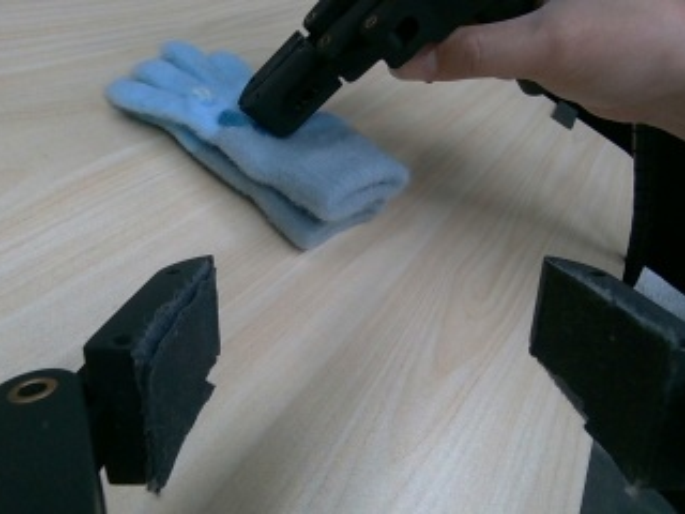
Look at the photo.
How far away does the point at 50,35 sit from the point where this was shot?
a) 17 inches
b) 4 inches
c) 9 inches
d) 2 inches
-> c
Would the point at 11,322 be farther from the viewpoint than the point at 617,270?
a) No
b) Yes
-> a
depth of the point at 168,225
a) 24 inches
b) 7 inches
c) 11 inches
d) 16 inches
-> b
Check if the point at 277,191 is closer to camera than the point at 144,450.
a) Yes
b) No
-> b
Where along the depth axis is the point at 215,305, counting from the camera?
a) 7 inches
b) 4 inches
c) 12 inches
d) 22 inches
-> b
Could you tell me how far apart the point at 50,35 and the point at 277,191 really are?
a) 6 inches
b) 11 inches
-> a
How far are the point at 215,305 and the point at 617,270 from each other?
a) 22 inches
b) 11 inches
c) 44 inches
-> b
